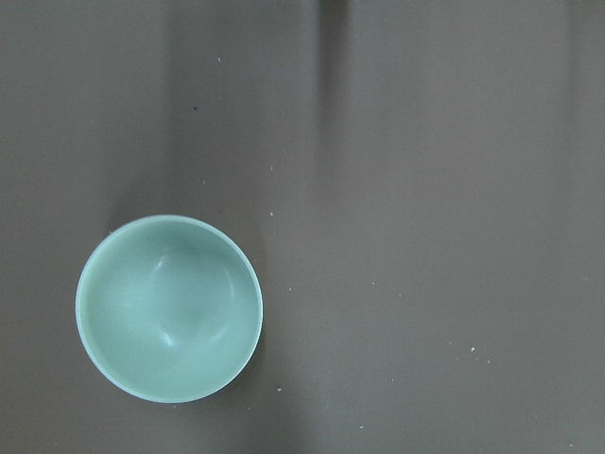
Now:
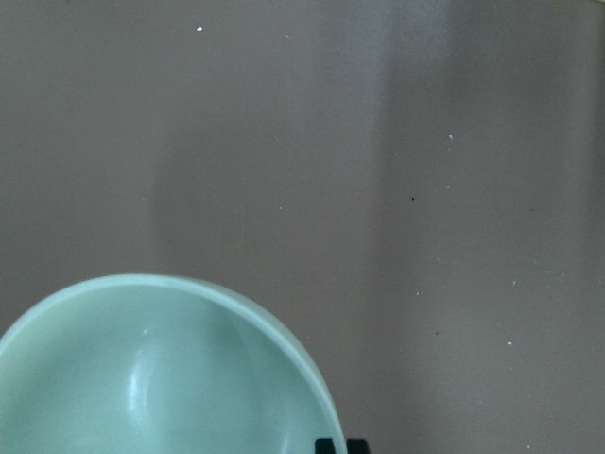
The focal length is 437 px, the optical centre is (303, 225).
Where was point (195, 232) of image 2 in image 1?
[21, 145]
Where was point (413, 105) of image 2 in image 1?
[190, 35]
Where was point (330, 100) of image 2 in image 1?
[125, 32]
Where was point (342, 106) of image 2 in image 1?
[135, 36]
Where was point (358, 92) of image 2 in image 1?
[147, 25]
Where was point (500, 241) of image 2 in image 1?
[260, 137]
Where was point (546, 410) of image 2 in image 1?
[300, 259]
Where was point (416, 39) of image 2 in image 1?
out of view
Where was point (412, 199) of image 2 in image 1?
[195, 108]
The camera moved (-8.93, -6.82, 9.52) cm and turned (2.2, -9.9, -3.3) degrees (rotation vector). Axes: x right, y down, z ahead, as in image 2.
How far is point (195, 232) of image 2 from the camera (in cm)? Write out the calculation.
In image 1: (21, 145)
Lens distortion: small
Without the rotation = (21, 145) rotated by (-2.2, 9.9, 3.3) degrees = (123, 156)
Disparity in y = 156 − 232 = -76 px
Pixels from centre = 156 − 225 = -69 px
Depth = (focal length × move down − pixels from centre × move ahead) ÷ disparity = (437 × (-6.82) − (-69) × 9.52) ÷ (-76) = (-2980.34 − (-656.88)) ÷ (-76) = -2323.46 ÷ (-76) = 30.6 cm
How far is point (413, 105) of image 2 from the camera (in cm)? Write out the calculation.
In image 1: (190, 35)
Lens distortion: small
Without the rotation = (190, 35) rotated by (-2.2, 9.9, 3.3) degrees = (279, 56)
Disparity in x = 279 − 413 = -134 px
Pixels from centre = 279 − 303 = -24 px
Depth = (focal length × move right − pixels from centre × move ahead) ÷ disparity = (437 × (-8.93) − (-24) × 9.52) ÷ (-134) = (-3902.41 − (-228.48)) ÷ (-134) = -3673.93 ÷ (-134) = 27.4 cm
